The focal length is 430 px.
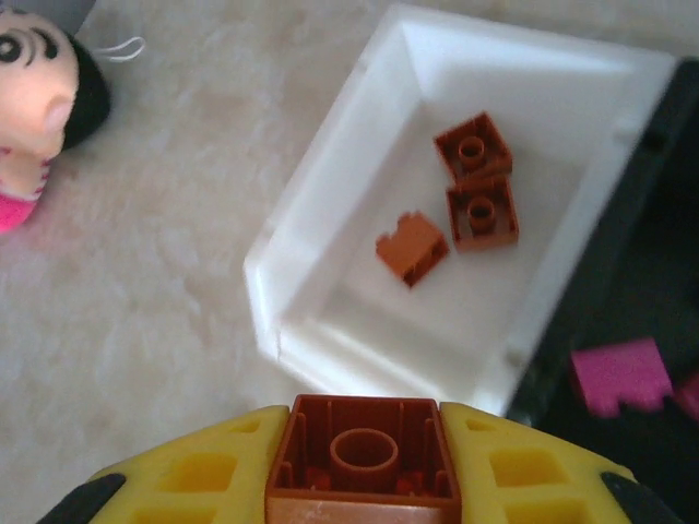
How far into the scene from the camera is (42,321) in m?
0.337

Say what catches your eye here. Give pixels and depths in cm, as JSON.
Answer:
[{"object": "black tray", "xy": [644, 273], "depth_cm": 20.4}, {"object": "magenta lego", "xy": [620, 374], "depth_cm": 17.1}, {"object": "orange-brown lego", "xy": [364, 450], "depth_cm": 7.8}]

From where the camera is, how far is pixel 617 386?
0.560ft

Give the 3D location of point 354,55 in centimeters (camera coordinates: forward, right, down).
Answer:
(29.9, 0.3, -14.8)

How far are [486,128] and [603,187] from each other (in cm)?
9.2

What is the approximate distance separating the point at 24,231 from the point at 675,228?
471 millimetres

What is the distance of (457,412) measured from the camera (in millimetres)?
83

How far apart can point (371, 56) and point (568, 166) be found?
4.70 inches

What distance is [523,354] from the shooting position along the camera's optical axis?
0.476 feet

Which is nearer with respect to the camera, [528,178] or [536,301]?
[536,301]

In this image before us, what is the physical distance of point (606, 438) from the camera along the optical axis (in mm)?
193

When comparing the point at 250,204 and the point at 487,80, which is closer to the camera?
the point at 487,80

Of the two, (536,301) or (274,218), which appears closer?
(536,301)

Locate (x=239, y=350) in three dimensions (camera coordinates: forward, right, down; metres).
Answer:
(0.272, -0.070, 0.053)

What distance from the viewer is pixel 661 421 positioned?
0.616 ft

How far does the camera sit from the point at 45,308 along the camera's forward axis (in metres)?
0.339

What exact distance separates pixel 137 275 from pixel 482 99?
0.261 meters

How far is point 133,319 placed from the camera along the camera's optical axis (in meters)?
0.306
